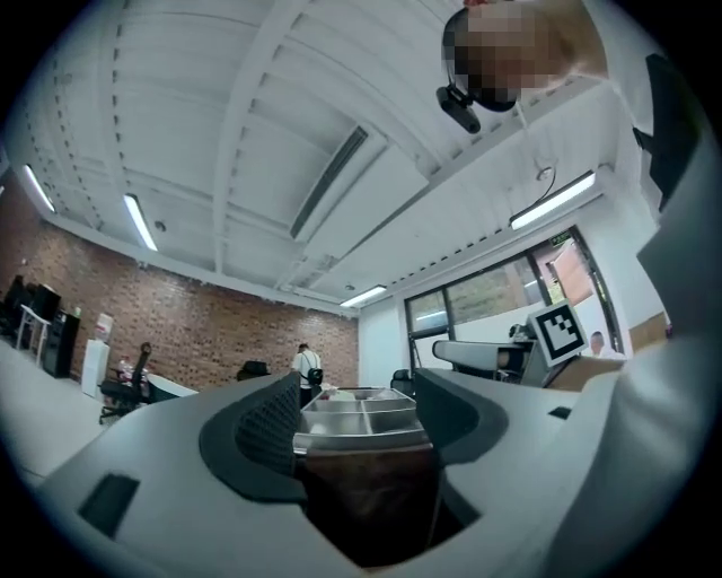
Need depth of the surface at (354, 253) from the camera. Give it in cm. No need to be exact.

Around 242 centimeters

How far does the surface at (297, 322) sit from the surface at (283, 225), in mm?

Around 2272 millimeters

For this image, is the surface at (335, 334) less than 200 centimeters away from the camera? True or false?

False

